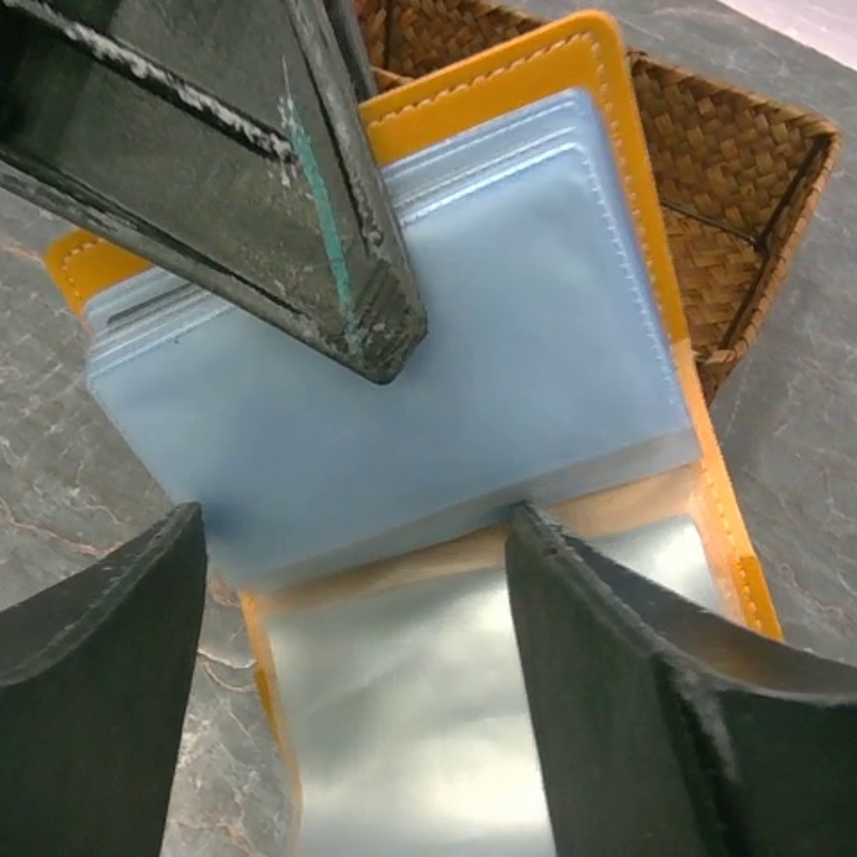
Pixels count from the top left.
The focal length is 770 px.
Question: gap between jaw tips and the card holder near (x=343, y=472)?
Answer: approx. 0.6 inches

